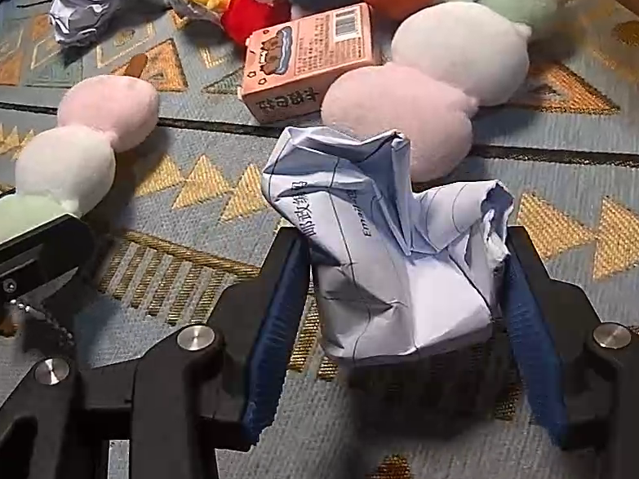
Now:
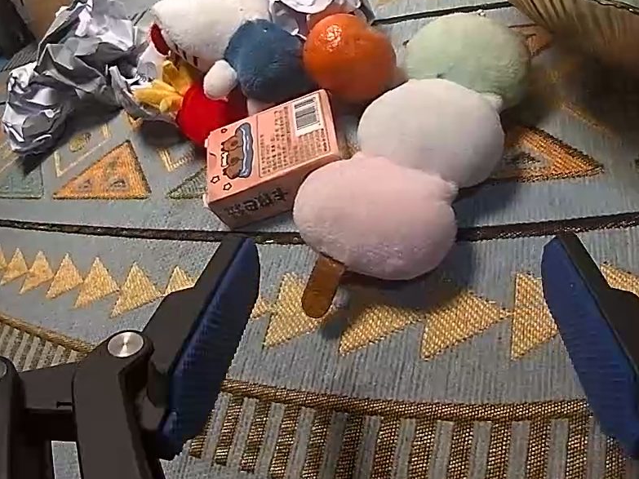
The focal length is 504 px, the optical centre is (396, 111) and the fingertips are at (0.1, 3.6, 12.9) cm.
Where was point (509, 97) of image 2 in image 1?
[539, 29]
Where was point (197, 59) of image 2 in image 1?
out of view
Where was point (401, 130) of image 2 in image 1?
[432, 45]
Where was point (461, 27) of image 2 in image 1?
out of view
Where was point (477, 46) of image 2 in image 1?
out of view
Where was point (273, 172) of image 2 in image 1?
[308, 72]
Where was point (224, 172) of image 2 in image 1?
[261, 68]
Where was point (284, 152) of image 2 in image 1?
[320, 55]
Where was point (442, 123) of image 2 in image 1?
[472, 43]
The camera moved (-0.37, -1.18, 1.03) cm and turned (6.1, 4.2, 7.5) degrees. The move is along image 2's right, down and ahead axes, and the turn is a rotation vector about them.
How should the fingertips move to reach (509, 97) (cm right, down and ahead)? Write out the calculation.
Same point in image 1: (539, 29)
Lens distortion: too large to triangulate
Depth ≈ 18.0 cm
Right of the camera = (x - centre x) × depth / focal length = (509 - 396) × 18.0 / 504 = 4.0 cm
Down from the camera = (y - centre y) × depth / focal length = (97 - 111) × 18.0 / 504 = -0.5 cm
From the fingertips = (right, down, depth) - fingertips = (4.0, -0.5, 18.0) - (0.1, 3.6, 12.9) = (3.9, -4.1, 5.1) cm
If I closed now, would that point be between the fingertips? no
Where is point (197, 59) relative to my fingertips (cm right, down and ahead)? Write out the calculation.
Same point in image 1: out of view, so can't triangulate
Depth ≈ 21.9 cm
Right of the camera ≈ -9.2 cm
Down from the camera ≈ -2.4 cm
From the fingertips = (right, down, depth) - fingertips = (-9.2, -2.4, 21.9) - (0.1, 3.6, 12.9) = (-9.3, -6.0, 9.0) cm
If I closed now, would that point be between the fingertips? no
